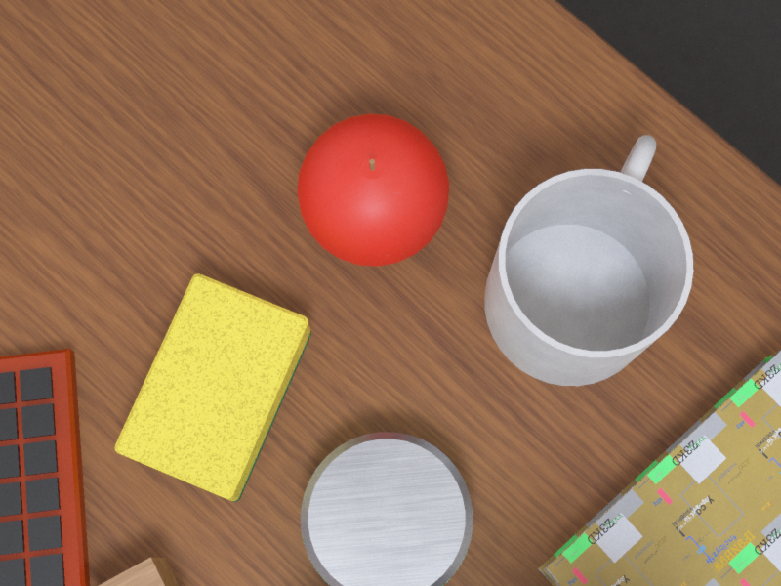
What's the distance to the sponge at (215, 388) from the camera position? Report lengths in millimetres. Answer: 613
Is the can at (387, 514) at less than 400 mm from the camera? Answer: No.
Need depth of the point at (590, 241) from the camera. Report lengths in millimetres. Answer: 659
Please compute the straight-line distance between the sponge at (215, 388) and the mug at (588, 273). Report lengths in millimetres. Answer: 207
